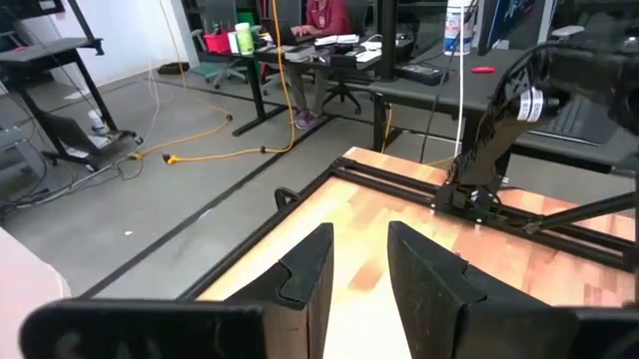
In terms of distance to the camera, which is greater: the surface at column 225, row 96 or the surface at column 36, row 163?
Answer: surface at column 225, row 96
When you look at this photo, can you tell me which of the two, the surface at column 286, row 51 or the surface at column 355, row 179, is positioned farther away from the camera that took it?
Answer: surface at column 286, row 51
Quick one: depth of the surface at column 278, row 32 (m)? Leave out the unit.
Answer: 2.42
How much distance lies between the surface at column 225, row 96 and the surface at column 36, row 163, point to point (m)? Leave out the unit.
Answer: 2.11
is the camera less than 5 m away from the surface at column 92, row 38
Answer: yes
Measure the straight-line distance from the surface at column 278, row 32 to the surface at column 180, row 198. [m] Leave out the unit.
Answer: 1.46
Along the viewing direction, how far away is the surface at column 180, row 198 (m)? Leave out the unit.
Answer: 2.46
